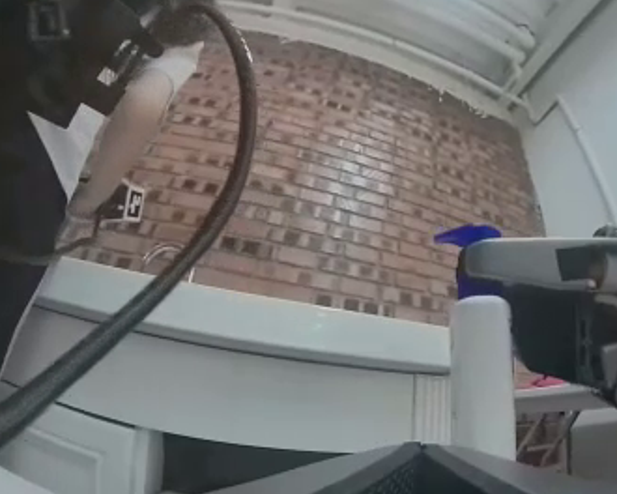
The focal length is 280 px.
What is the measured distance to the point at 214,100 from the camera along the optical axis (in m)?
1.223

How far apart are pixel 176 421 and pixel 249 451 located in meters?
0.088

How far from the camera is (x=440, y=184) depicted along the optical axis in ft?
3.730

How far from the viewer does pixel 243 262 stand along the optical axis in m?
0.871

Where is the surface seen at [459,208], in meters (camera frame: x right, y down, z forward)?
(0.610, -0.186, 1.085)

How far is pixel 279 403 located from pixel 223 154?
3.194ft

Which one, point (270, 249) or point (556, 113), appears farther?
point (556, 113)

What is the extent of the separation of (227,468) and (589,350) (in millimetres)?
371

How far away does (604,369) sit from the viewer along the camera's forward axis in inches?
3.64

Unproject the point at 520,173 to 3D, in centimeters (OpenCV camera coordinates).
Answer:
(113.6, -48.9, 131.0)

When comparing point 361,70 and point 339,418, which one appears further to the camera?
point 361,70

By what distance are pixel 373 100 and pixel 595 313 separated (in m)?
1.472

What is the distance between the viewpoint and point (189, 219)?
930 mm

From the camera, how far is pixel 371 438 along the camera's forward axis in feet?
0.835

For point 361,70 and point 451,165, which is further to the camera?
point 361,70

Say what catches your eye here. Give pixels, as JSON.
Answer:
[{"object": "bottle", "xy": [483, 373]}]

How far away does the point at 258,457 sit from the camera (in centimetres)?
27.6

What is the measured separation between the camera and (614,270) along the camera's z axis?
0.315 feet
